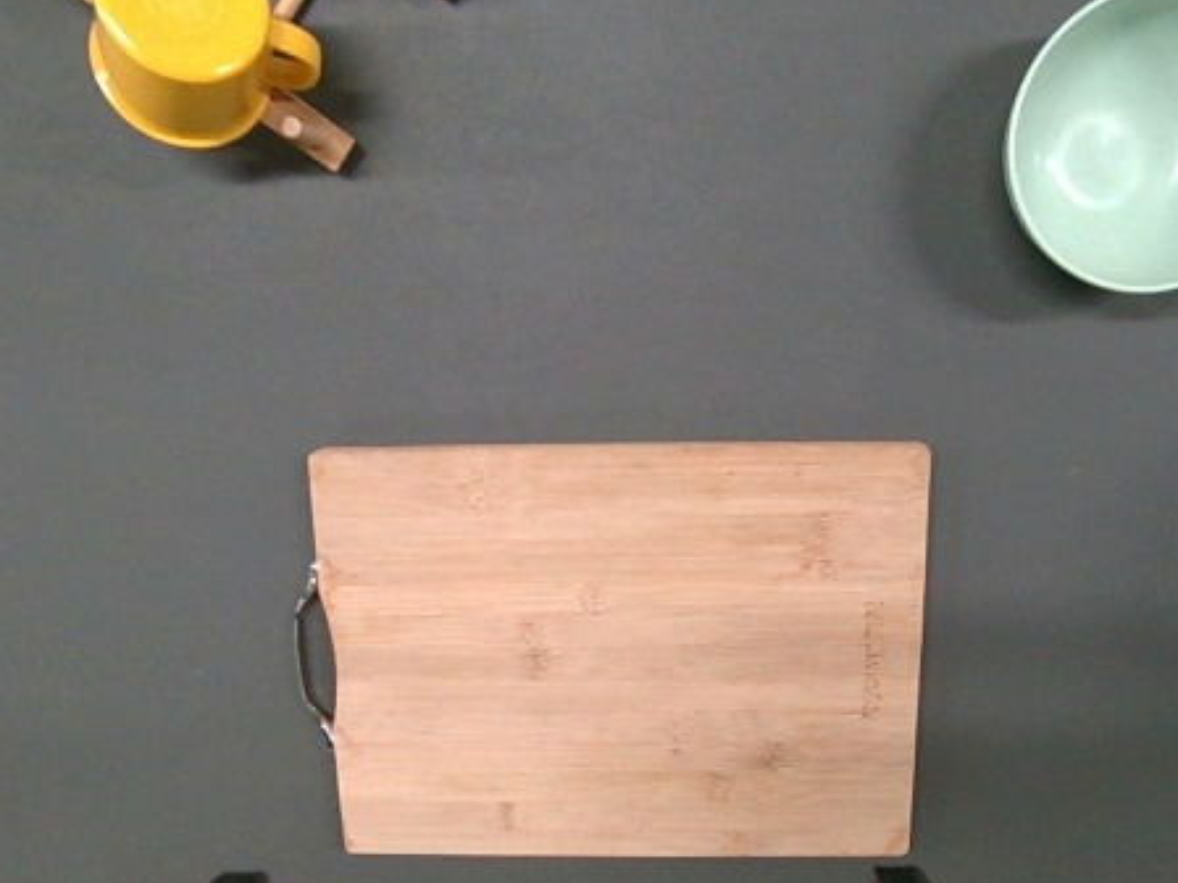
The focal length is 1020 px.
If you had to point to where the yellow cup isn't, would you point right or left of centre?
[A] right
[B] left
[A] right
Is it true that the yellow cup is anywhere but the left half of the image?
[A] no
[B] yes
[A] no
